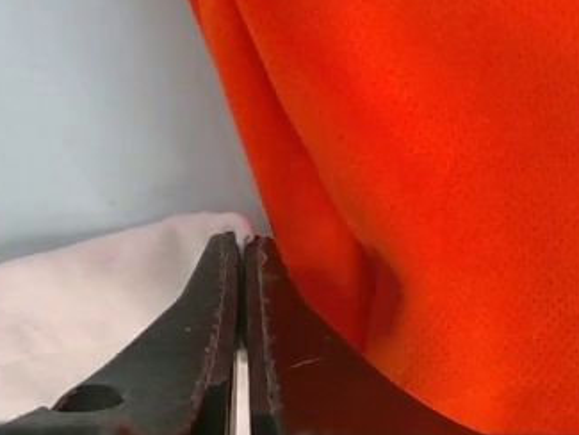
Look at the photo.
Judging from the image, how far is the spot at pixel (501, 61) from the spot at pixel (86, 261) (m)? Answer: 0.104 metres
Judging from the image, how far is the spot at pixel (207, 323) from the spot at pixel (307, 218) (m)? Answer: 0.057 metres
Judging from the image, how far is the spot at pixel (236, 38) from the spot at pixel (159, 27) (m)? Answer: 0.025 metres
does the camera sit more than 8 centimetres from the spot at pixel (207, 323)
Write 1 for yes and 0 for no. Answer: 1
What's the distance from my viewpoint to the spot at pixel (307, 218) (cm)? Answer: 15.6 centimetres
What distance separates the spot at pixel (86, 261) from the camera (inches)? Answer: 6.6 inches
